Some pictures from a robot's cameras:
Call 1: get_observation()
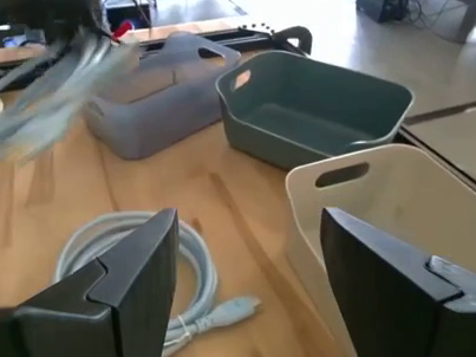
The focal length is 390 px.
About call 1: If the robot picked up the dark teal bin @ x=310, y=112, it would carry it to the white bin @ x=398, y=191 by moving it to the right in the frame.
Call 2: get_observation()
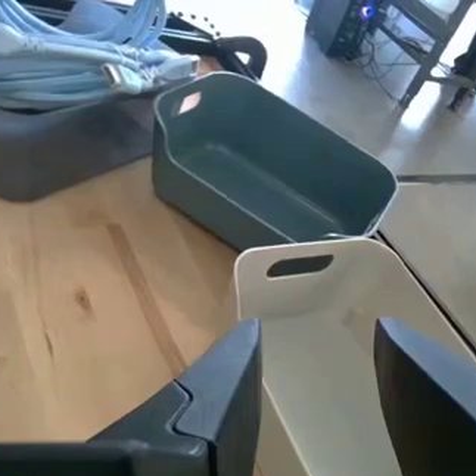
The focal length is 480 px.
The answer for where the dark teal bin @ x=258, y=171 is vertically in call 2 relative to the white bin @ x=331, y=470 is up.
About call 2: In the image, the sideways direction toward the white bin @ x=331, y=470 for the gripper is right.
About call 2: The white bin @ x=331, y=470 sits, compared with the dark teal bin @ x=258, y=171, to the right in the photo.
